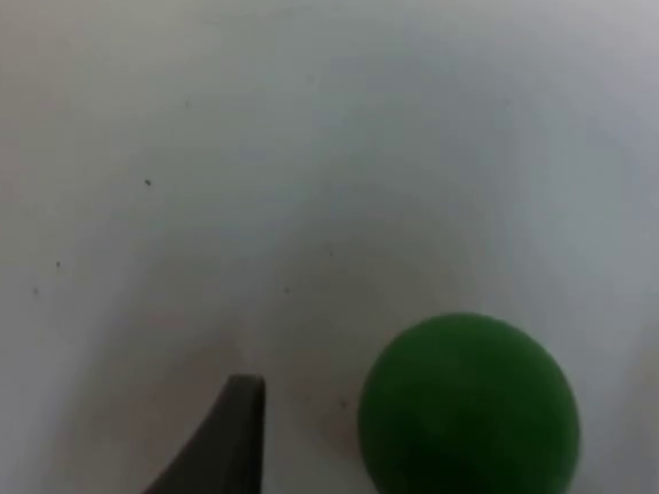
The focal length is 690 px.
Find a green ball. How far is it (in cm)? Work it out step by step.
Location: (469, 411)
Opposite edges: (360, 403), (575, 403)
Size in pixels = 575 - 360 = 215 px
True size ~ 4.2 cm
Distance = focal length * true size / size in pixels = 690 * 4.2 / 215 = 13.5 cm
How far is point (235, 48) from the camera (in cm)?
18.5
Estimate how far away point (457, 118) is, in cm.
18.2
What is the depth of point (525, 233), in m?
0.173
